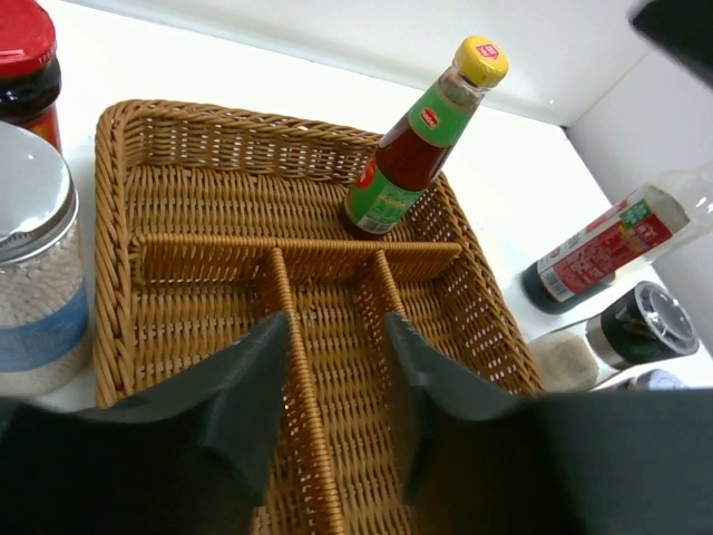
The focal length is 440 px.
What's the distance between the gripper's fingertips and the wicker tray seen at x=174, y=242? 15.3 centimeters.
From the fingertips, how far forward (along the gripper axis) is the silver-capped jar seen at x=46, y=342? 2.0 centimeters.
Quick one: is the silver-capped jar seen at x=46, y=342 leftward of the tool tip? Yep.
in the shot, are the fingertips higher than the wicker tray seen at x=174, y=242 Nope.
